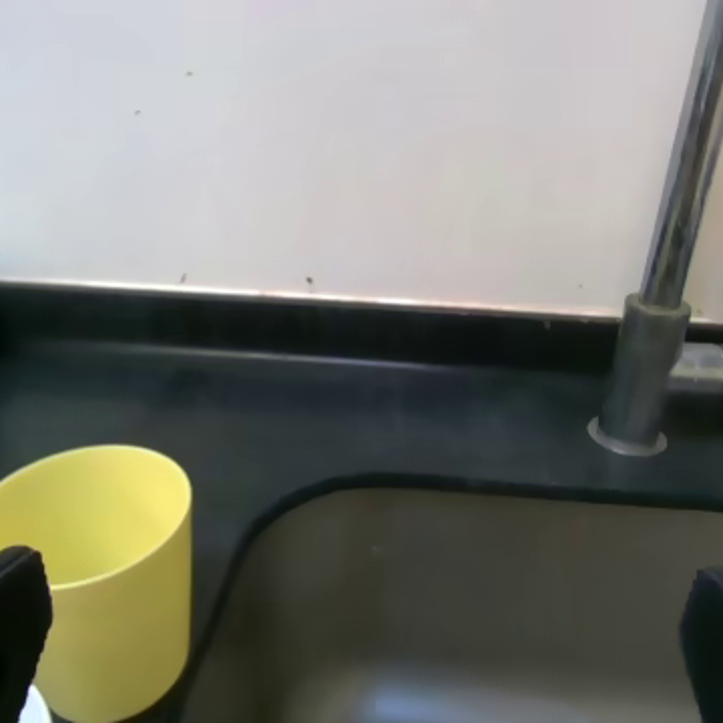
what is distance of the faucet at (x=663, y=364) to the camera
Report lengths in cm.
~37.9 centimetres

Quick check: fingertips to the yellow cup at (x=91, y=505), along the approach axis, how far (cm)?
~12.8 centimetres

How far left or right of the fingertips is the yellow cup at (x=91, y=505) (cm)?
11.4 centimetres left

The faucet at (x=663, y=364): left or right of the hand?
right

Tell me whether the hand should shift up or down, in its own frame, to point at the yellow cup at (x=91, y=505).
down

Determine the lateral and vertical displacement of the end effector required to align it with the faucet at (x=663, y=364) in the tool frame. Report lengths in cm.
16.3 centimetres right; 10.4 centimetres down

